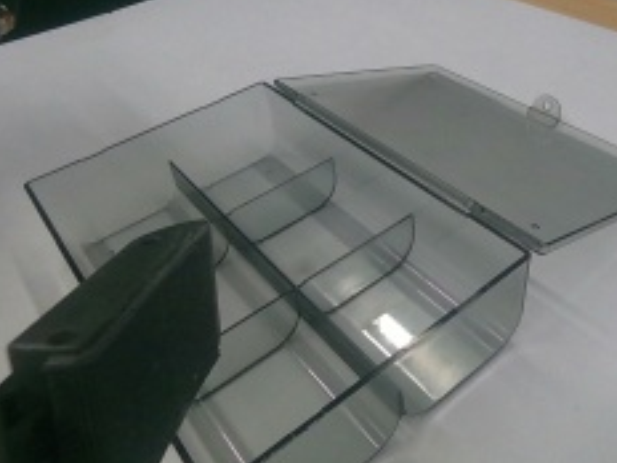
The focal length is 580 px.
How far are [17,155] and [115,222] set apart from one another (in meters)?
0.123

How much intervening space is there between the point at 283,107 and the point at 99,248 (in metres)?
0.113

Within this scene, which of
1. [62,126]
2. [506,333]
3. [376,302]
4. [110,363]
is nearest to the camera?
[110,363]

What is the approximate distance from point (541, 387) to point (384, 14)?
35.0 cm

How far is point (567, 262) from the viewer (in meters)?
0.241

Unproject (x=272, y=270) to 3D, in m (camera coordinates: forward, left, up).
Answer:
(0.235, 0.013, -0.015)

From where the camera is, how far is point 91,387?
0.061 m

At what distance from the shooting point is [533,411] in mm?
195

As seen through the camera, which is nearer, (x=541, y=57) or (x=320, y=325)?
(x=320, y=325)

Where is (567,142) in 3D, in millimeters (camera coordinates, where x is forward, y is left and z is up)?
(300, -143, 49)

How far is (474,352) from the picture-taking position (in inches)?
7.87

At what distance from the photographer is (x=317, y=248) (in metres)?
0.269

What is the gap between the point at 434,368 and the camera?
7.36 inches

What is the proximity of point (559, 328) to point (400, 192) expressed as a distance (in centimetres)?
8.4

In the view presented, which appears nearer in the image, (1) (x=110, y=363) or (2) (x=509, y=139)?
(1) (x=110, y=363)

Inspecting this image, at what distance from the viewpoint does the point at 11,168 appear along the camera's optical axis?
0.367 metres

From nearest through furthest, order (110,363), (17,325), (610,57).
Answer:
(110,363)
(17,325)
(610,57)

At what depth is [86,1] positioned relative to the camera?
720mm

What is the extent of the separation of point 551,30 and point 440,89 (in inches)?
4.68

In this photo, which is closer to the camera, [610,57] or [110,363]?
[110,363]

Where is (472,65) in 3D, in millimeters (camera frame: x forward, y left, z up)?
(378, -111, 113)

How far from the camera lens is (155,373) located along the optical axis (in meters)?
0.075

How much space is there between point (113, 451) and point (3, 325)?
23.2 centimetres
